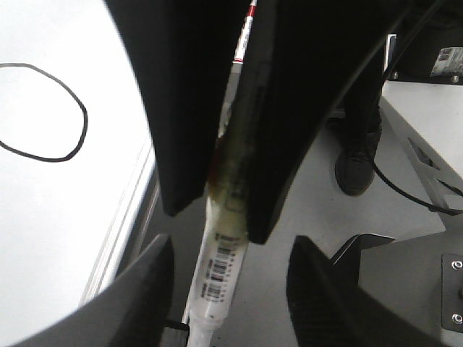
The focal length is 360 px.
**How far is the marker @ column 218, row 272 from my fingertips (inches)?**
Around 0.4 inches to the marker @ column 218, row 272.

